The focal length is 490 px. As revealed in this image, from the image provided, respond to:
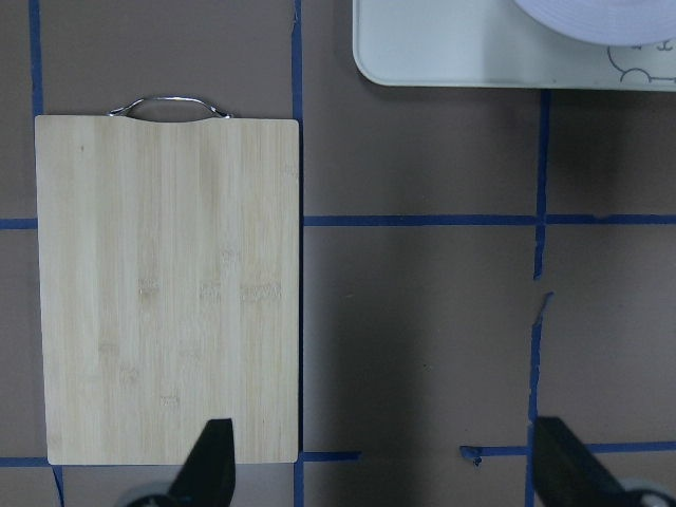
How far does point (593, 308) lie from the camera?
48.9 cm

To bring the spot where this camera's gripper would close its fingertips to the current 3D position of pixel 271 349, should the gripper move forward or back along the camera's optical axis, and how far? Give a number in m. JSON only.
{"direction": "forward", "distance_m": 0.305}

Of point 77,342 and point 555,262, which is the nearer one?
point 77,342

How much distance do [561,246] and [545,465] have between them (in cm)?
38.5

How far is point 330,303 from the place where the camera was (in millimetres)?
479

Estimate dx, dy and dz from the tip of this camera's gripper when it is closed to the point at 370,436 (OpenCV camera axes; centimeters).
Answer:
(1.6, 12.7, 33.3)

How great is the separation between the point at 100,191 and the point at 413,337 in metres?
0.324

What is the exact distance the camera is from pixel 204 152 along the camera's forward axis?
0.444 m

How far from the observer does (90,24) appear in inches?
17.49

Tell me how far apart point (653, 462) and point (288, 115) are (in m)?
0.517

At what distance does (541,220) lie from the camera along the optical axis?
47.8 cm

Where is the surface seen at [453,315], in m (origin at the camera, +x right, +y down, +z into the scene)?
(0.110, 0.062, 0.484)

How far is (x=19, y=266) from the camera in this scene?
0.459 meters

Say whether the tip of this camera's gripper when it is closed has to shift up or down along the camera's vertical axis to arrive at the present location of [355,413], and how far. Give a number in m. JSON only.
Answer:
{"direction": "down", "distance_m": 0.103}

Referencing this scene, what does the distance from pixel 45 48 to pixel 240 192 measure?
0.220 m

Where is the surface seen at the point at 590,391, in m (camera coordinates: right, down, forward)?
(0.254, 0.142, 0.499)

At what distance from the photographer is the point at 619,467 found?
0.509m

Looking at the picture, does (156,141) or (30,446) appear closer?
(156,141)

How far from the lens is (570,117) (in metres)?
0.472

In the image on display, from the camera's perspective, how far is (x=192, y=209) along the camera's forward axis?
1.471 ft

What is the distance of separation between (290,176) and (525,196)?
0.227 metres

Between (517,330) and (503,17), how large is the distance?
0.301m

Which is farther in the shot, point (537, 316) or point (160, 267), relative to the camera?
point (537, 316)

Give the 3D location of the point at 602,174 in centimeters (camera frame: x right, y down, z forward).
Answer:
(25.5, -7.6, 47.8)

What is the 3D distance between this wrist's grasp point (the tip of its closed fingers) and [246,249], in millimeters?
318
